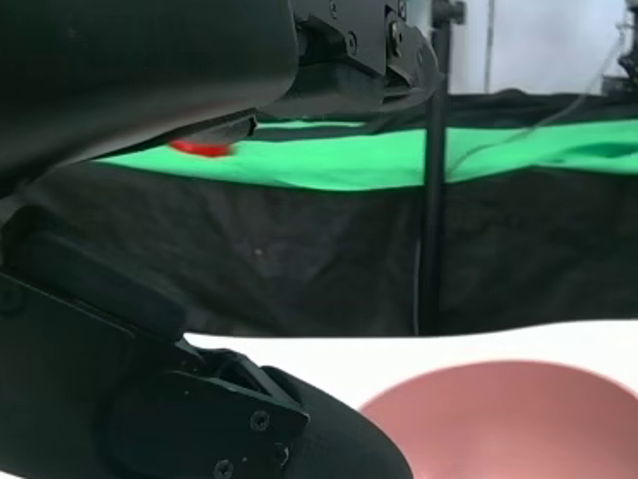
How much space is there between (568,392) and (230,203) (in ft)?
2.023

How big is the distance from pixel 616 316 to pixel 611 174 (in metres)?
0.178

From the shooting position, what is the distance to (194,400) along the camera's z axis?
103 mm

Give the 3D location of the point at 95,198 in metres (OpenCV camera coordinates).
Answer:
(-0.272, -0.050, 0.825)

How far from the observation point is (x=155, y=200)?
829mm

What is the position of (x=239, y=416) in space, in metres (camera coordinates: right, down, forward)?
(-0.013, 0.029, 0.109)

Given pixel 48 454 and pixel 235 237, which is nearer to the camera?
pixel 48 454

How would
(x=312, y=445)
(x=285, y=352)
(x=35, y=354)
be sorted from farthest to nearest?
1. (x=285, y=352)
2. (x=312, y=445)
3. (x=35, y=354)

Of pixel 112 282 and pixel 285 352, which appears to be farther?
pixel 285 352

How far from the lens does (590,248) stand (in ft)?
2.694

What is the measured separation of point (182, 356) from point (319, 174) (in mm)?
727

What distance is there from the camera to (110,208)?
82.8 cm

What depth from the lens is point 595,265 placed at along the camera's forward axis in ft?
2.708

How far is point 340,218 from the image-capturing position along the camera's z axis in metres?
0.838

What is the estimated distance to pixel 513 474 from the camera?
10.59 inches

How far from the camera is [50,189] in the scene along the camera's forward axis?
823mm

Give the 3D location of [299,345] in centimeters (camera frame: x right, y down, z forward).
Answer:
(-1.6, 8.7, 54.9)

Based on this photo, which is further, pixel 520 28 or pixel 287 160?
pixel 520 28

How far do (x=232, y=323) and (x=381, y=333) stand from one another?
19.0cm

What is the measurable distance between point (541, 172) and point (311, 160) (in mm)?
275

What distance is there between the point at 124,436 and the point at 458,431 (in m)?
0.202

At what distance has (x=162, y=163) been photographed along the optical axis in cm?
83.5

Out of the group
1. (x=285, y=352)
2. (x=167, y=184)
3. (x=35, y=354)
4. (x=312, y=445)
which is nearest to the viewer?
(x=35, y=354)
